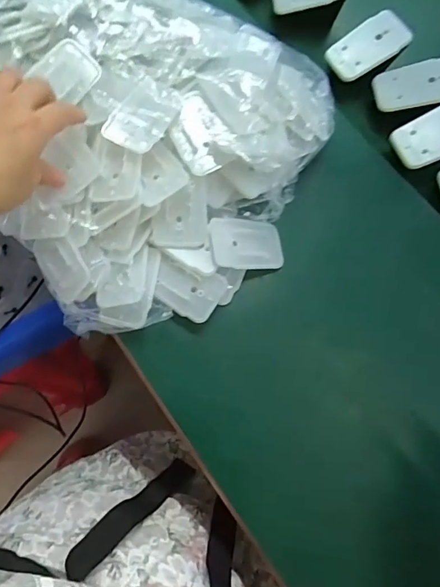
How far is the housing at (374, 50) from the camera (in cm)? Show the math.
Edges: (333, 71), (403, 21)
Real size ≈ 8.1 cm
Size in pixels = √((403 - 333)² + (71 - 21)²) = 86 px
Focal length ≈ 450 px
Distance from the camera = focal length × real size / size in pixels = 450 × 8.1 / 86 = 42.4 cm
